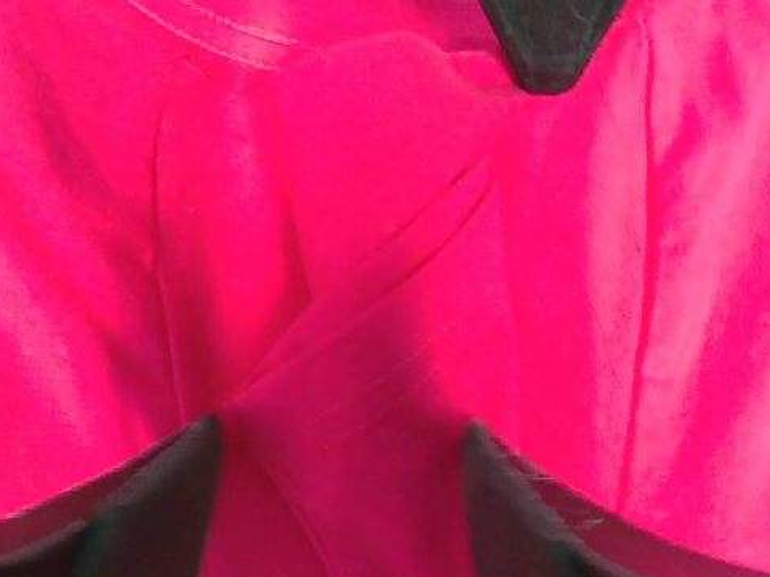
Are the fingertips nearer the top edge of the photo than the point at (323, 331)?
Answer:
no
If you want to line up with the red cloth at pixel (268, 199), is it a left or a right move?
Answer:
left
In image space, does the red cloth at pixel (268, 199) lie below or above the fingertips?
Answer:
above
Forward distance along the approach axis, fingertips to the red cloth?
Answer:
approx. 5.2 cm
